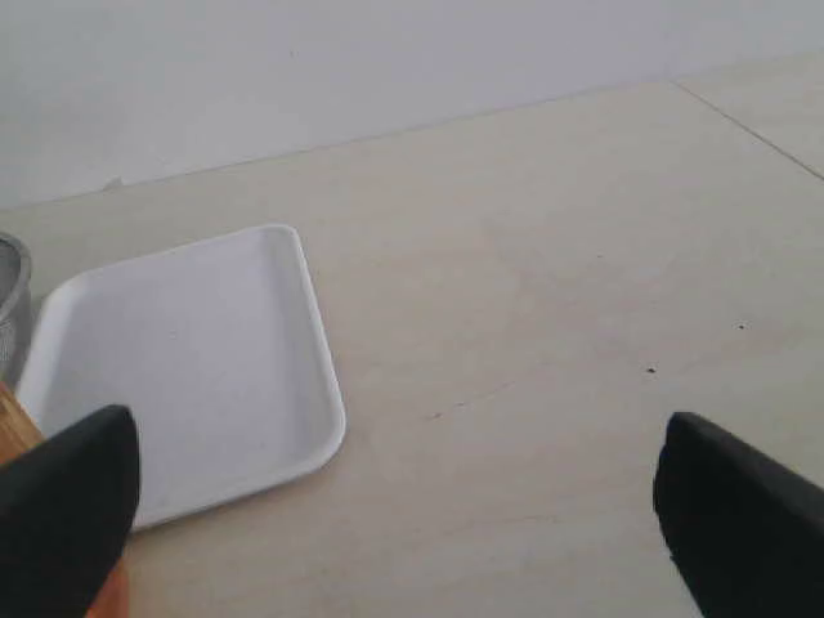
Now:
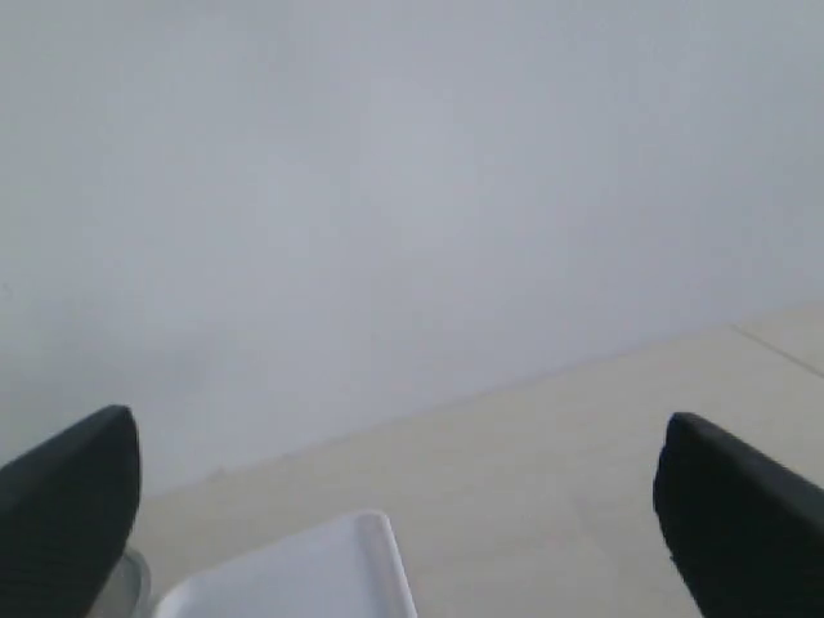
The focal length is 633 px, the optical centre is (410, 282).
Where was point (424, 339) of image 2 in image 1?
[346, 51]
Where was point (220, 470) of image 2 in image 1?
[115, 177]
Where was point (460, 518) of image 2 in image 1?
[369, 234]
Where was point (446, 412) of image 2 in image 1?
[364, 138]
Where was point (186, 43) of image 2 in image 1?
out of view
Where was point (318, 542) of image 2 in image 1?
[222, 249]
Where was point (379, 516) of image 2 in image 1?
[286, 228]
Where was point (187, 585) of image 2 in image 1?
[80, 280]
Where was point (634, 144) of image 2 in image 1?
out of view
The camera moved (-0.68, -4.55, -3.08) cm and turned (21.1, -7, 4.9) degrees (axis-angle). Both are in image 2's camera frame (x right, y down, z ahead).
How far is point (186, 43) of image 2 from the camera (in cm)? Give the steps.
In image 1: out of view, so can't triangulate
Depth ≈ 57.2 cm
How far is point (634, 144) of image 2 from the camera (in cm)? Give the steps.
In image 1: out of view, so can't triangulate
Depth ≈ 64.0 cm
